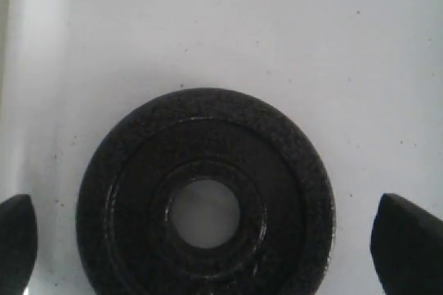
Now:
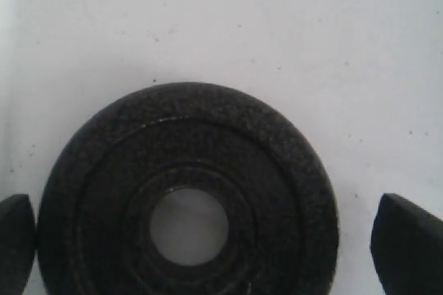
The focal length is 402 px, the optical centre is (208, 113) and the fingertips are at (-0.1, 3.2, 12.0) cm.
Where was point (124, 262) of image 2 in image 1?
[151, 240]
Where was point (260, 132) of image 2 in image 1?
[272, 134]
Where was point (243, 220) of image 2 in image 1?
[254, 208]
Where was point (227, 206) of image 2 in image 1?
[240, 196]
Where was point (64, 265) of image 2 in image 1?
[99, 239]
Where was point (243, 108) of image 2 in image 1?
[259, 112]
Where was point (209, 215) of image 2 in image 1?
[224, 204]
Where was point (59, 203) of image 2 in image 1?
[97, 186]
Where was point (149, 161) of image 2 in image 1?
[175, 154]
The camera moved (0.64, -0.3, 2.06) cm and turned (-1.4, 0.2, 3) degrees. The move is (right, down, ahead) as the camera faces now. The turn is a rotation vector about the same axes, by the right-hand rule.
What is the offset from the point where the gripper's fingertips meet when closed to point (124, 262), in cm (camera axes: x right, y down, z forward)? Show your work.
Same point in image 1: (151, 240)
Lens distortion: small
Corrected for the turn = (151, 240) rotated by (1.4, -0.2, -3) degrees = (156, 232)
Disparity in x = 156 - 124 = 32 px
Pixels from centre = 156 - 208 = -52 px
Depth = (focal length · move right - pixels from centre · move ahead) / disparity = (402 · 0.64 - (-52) · 2.06) / 32 = (257.28 - (-107.12)) / 32 = 364.4 / 32 = 11.4 cm
Right of the camera = (x - centre x) · depth / focal length = (124 - 208) · 11.4 / 402 = -2.4 cm
Down from the camera = (y - centre y) · depth / focal length = (262 - 113) · 11.4 / 402 = 4.2 cm
Offset = (right, down, depth) - fingertips = (-2.4, 4.2, 11.4) - (-0.1, 3.2, 12.0) = (-2.3, 1.0, -0.6) cm
Would closing now pinch that exact spot? maybe
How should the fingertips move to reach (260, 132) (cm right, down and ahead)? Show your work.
Same point in image 1: (272, 134)
Lens distortion: small
Corrected for the turn = (272, 134) rotated by (1.4, -0.2, -3) degrees = (271, 121)
Disparity in x = 271 - 260 = 11 px
Pixels from centre = 271 - 208 = 63 px
Depth = (focal length · move right - pixels from centre · move ahead) / disparity = (402 · 0.64 - 63 · 2.06) / 11 = (257.28 - 129.78) / 11 = 127.5 / 11 = 11.6 cm
Right of the camera = (x - centre x) · depth / focal length = (260 - 208) · 11.6 / 402 = 1.5 cm
Down from the camera = (y - centre y) · depth / focal length = (132 - 113) · 11.6 / 402 = 0.5 cm
Offset = (right, down, depth) - fingertips = (1.5, 0.5, 11.6) - (-0.1, 3.2, 12.0) = (1.6, -2.7, -0.4) cm
Would closing now pinch that exact spot? no
